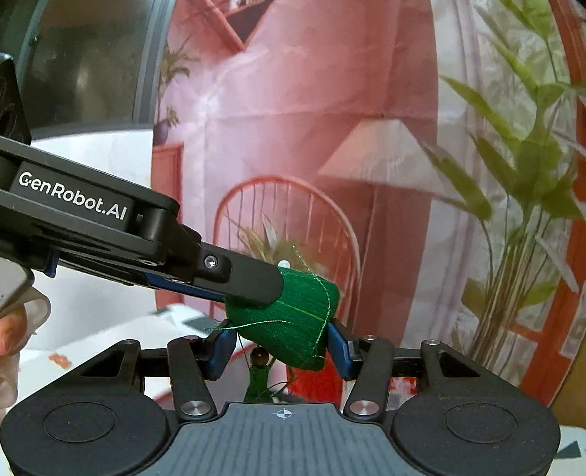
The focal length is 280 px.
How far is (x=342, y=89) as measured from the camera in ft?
1.659

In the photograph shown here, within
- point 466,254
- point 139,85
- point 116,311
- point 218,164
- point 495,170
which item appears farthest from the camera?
point 139,85

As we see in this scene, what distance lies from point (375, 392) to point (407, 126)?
496 mm

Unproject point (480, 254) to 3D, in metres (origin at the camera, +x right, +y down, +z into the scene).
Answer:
(0.327, 0.024, 0.422)

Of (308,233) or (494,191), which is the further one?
(308,233)

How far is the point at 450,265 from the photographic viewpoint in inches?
17.94

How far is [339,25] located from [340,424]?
657 mm

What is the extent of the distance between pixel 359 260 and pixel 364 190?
135mm

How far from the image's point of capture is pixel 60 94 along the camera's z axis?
865 mm

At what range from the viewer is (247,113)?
24.95 inches

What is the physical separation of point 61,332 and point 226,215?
77.8cm

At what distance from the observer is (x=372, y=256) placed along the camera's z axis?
53.1cm

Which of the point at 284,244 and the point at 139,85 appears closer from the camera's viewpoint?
the point at 284,244

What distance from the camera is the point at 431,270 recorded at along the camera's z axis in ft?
1.563

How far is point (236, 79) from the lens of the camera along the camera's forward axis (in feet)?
2.087

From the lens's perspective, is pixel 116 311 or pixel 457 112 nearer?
pixel 457 112

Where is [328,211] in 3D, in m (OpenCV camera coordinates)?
(0.071, -0.053, 0.564)

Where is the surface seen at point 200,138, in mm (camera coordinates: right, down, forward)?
(-249, -275, 726)

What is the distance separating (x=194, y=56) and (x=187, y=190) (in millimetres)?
424

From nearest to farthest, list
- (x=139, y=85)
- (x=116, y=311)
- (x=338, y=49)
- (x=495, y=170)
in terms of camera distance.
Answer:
(x=495, y=170) → (x=338, y=49) → (x=116, y=311) → (x=139, y=85)

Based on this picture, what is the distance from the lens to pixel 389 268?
1.702ft

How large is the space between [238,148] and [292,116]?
164 millimetres

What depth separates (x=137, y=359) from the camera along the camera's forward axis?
0.232 ft
